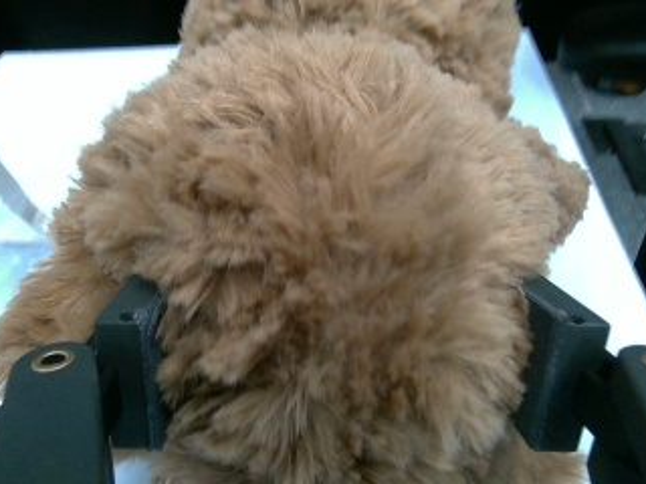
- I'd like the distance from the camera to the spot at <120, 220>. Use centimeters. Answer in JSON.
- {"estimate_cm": 8.2}
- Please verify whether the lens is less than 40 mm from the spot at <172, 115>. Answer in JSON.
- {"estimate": false}
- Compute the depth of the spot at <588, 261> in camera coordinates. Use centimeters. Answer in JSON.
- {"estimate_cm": 22.9}
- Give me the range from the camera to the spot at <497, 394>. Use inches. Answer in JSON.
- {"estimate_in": 3.0}
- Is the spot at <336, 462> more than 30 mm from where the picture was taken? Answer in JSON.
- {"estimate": true}
